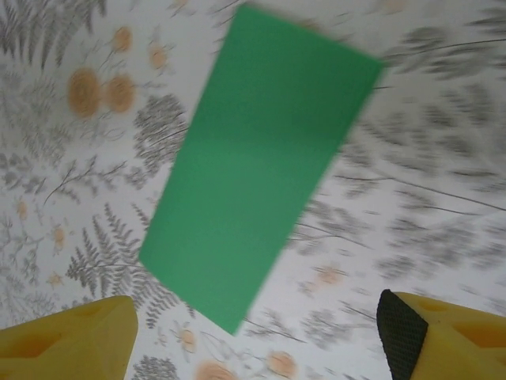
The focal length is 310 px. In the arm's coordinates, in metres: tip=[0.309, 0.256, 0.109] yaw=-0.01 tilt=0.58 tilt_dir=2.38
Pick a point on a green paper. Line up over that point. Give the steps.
Green paper: pixel (287, 91)
Where the gripper would land: (327, 242)
Gap right in the image ≈ -0.022 m
Gap up in the image ≈ 0.088 m
Image right, in the arm's axes = (cos(yaw), sin(yaw)) = (cos(-0.01), sin(-0.01)) = (1.000, -0.010)
Image up, in the arm's axes = (-sin(yaw), cos(yaw)) = (0.010, 1.000)
Move = gap right · image right + gap up · image up = -0.022 · (1.000, -0.010) + 0.088 · (0.010, 1.000) = (-0.021, 0.088) m
New position = tip + move = (0.309, 0.256) + (-0.021, 0.088) = (0.288, 0.344) m
Distance to move = √((-0.021)² + 0.088²) = 0.090 m
Lined up already (within 0.02 m)? 0.090 ≥ 0.02, so no
